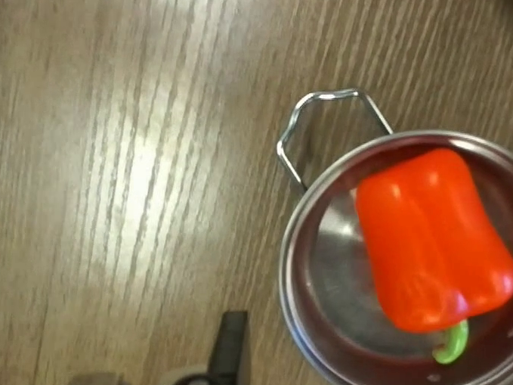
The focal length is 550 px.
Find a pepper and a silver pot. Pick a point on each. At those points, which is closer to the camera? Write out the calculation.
Pepper: pixel (442, 262), depth ≈ 17.6 cm
Silver pot: pixel (375, 361), depth ≈ 21.8 cm
Depths: 17.6 < 21.8
Closer to the camera: pepper
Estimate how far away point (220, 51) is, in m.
0.205
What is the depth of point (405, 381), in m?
0.205
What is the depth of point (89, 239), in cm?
22.5
